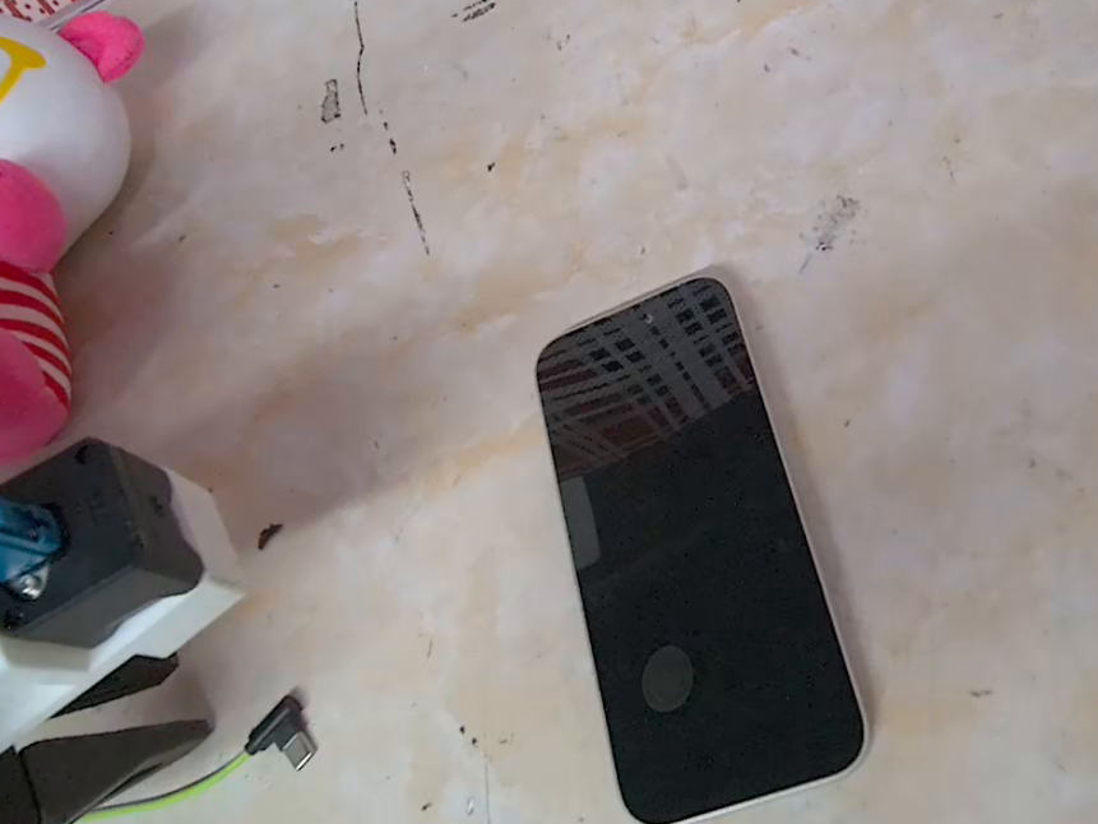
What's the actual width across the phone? roughly 70 mm
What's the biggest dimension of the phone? roughly 151 mm
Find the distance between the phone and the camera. roughly 244 mm
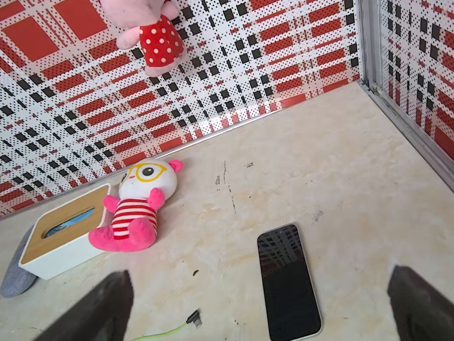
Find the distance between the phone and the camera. roughly 376 mm
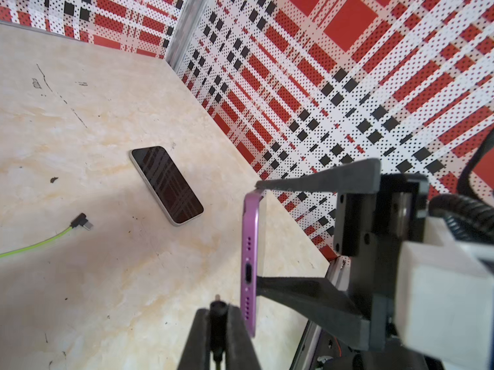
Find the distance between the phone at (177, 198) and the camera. roughly 374 mm
